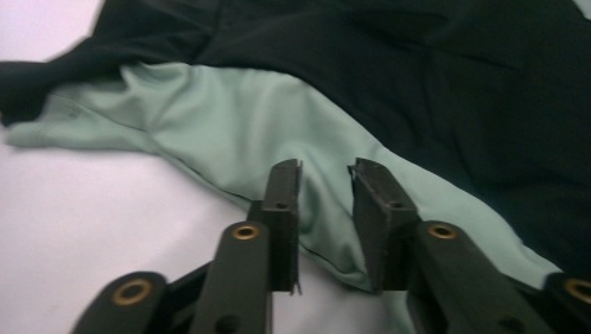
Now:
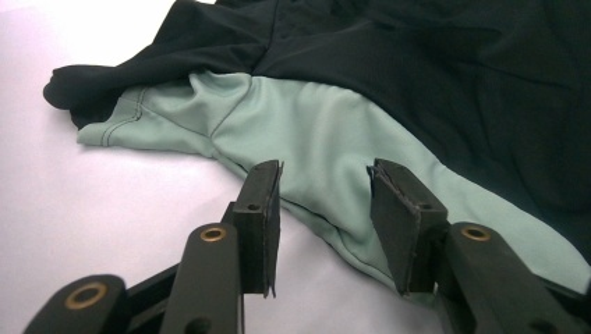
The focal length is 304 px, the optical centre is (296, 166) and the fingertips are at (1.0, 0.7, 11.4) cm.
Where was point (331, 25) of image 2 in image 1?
[276, 10]
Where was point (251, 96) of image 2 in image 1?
[192, 87]
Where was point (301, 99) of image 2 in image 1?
[242, 87]
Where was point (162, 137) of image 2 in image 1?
[99, 134]
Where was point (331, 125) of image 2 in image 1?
[271, 113]
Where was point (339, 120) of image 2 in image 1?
[279, 107]
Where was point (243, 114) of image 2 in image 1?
[182, 107]
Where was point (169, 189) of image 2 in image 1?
[110, 188]
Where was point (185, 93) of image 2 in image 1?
[120, 87]
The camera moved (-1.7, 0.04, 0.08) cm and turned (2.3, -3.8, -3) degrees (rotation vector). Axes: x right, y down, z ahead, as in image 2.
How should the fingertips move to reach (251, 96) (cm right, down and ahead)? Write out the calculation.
In image 1: (192, 87)
Lens distortion: small
Without the rotation = (192, 87) rotated by (-2.3, 3.8, 3) degrees = (219, 97)
Shift in x = 219 - 251 = -32 px
Pixels from centre = 219 - 296 = -77 px
Depth = (focal length * move right - pixels from centre * move ahead) / shift = (304 * (-1.7) - (-77) * 0.08) / (-32) = (-516.8 - (-6.16)) / (-32) = -510.64 / (-32) = 16.0 cm
Right of the camera = (x - centre x) * depth / focal length = (251 - 296) * 16.0 / 304 = -2.4 cm
Down from the camera = (y - centre y) * depth / focal length = (96 - 166) * 16.0 / 304 = -3.7 cm
From the fingertips = (right, down, depth) - fingertips = (-2.4, -3.7, 16.0) - (1.0, 0.7, 11.4) = (-3.4, -4.4, 4.6) cm
Between the fingers? no
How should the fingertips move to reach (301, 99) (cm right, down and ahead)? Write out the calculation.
In image 1: (242, 87)
Lens distortion: small
Without the rotation = (242, 87) rotated by (-2.3, 3.8, 3) degrees = (267, 98)
Shift in x = 267 - 301 = -34 px
Pixels from centre = 267 - 296 = -29 px
Depth = (focal length * move right - pixels from centre * move ahead) / shift = (304 * (-1.7) - (-29) * 0.08) / (-34) = (-516.8 - (-2.32)) / (-34) = -514.48 / (-34) = 15.1 cm
Right of the camera = (x - centre x) * depth / focal length = (301 - 296) * 15.1 / 304 = 0.2 cm
Down from the camera = (y - centre y) * depth / focal length = (99 - 166) * 15.1 / 304 = -3.3 cm
From the fingertips = (right, down, depth) - fingertips = (0.2, -3.3, 15.1) - (1.0, 0.7, 11.4) = (-0.8, -4.0, 3.7) cm
Between the fingers? no
